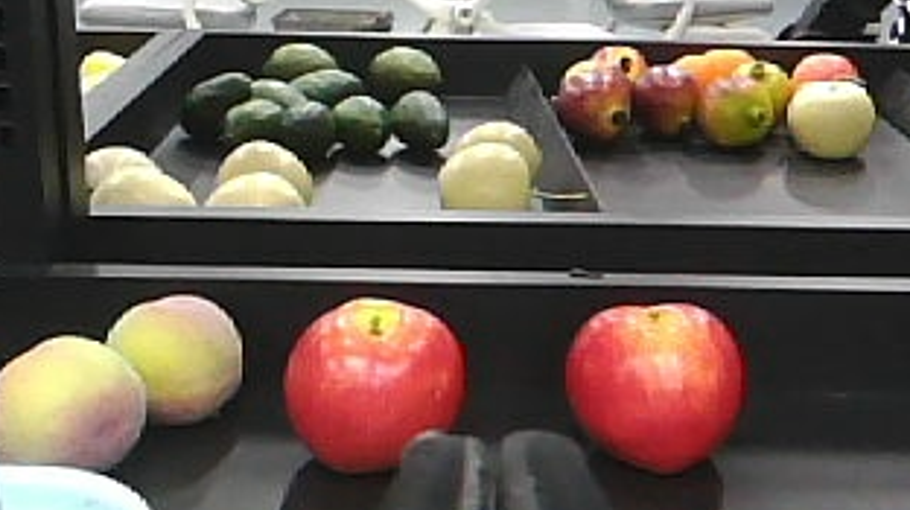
* **width of the pinker apple near [654, 371]:** 4in.
* **the pinker apple near [654, 371] observed depth:** 30in.
